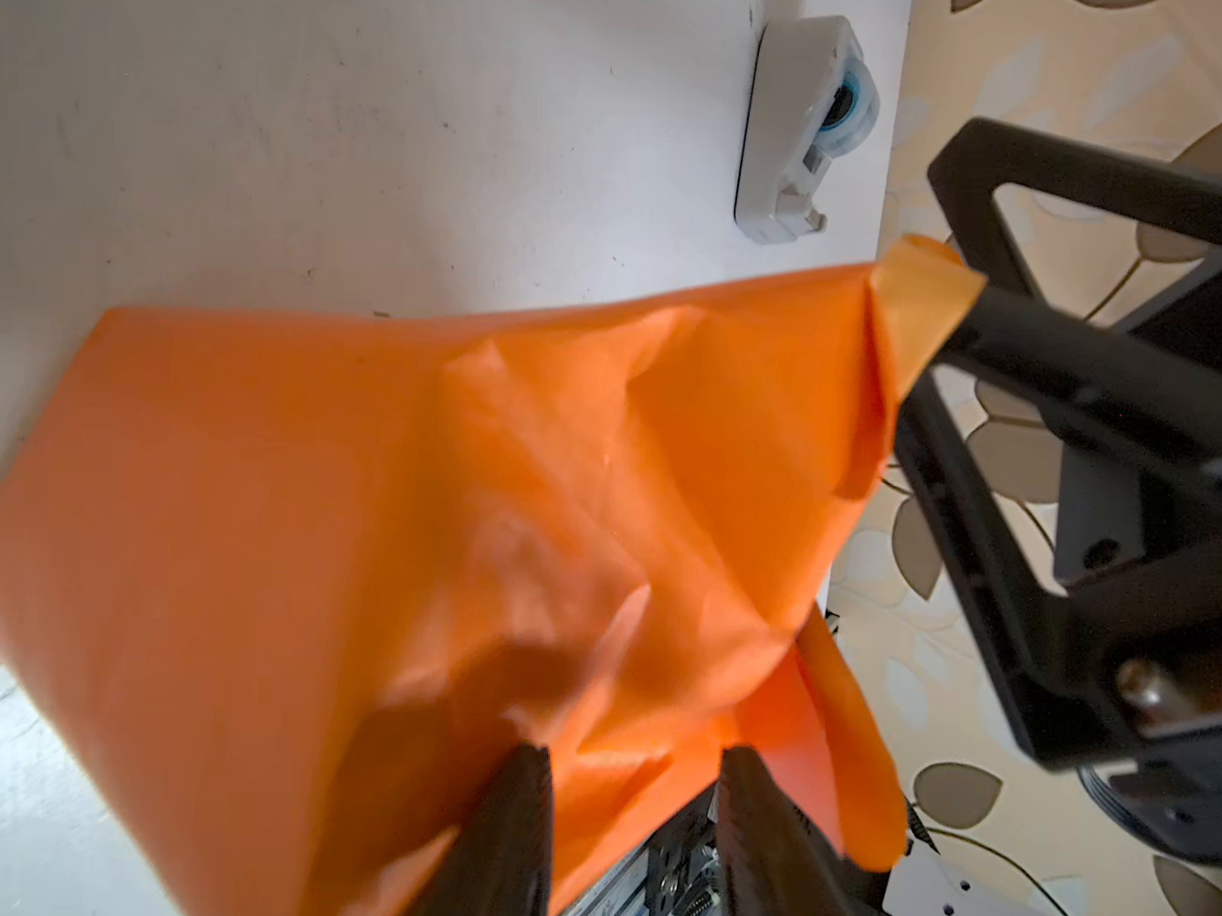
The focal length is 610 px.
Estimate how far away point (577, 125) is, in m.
0.261
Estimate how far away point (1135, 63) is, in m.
0.557
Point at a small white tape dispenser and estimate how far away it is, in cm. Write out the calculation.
Pixel: (805, 123)
Endpoints: (746, 122), (865, 139)
Span in the image = sqrt((865 - 746)^2 + (139 - 122)^2) = 120 px
Physical span: about 7.1 cm
Depth = focal length * physical span / span in the image = 610 * 7.1 / 120 = 36.1 cm
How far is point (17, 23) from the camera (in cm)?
12.7
